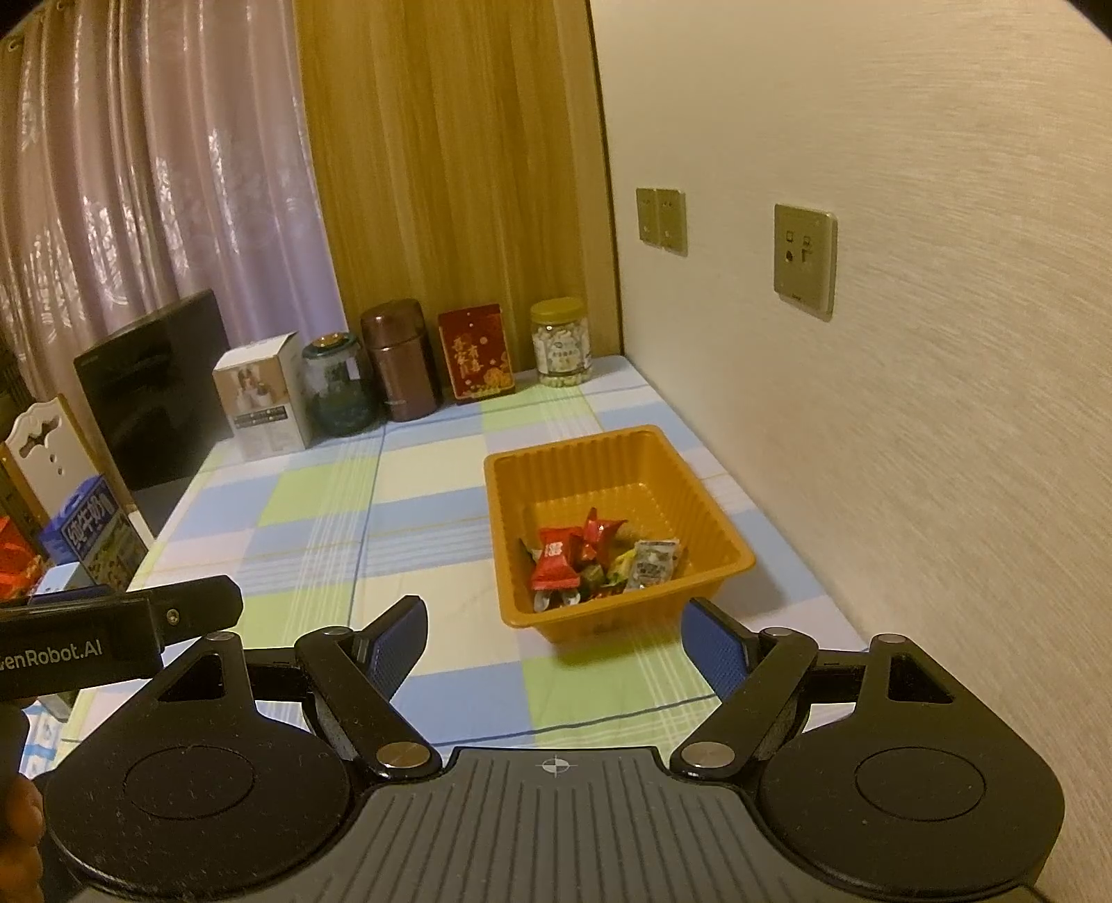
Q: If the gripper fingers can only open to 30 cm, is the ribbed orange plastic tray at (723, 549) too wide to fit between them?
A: No
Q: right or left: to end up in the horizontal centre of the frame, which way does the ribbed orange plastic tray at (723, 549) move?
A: left
